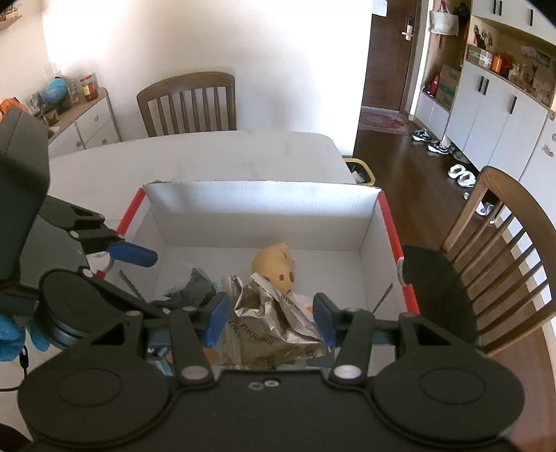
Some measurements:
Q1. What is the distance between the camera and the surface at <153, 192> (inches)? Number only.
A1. 11.2

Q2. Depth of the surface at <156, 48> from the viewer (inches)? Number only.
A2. 34.2

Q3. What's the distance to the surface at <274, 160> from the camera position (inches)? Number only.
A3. 19.6

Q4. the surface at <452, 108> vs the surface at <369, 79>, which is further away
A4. surface at <369, 79>

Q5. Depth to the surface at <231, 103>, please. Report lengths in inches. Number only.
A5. 41.8

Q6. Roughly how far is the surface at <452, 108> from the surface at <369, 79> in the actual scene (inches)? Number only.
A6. 39.6

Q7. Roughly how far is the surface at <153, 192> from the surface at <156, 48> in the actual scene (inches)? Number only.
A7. 42.6

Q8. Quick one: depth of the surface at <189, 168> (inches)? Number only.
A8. 19.2

